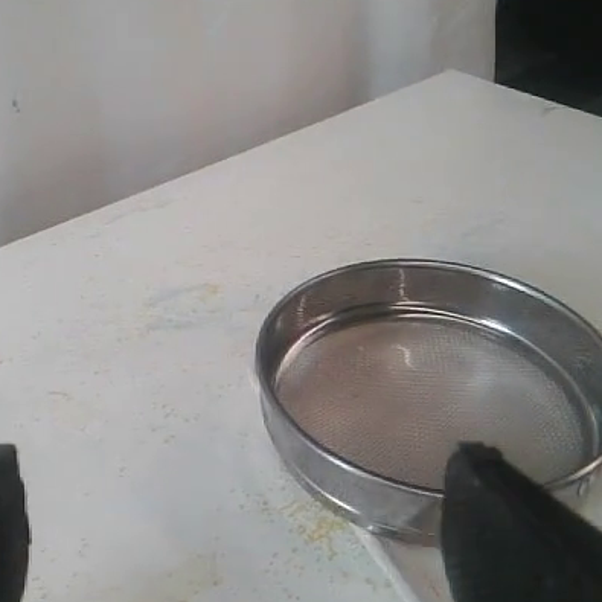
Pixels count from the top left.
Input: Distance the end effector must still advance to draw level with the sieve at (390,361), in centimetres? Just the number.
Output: 36.2
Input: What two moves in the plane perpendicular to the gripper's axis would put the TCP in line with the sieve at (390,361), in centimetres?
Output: right 11.1 / down 14.9
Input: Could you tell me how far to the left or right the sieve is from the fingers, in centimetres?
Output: right 11.1
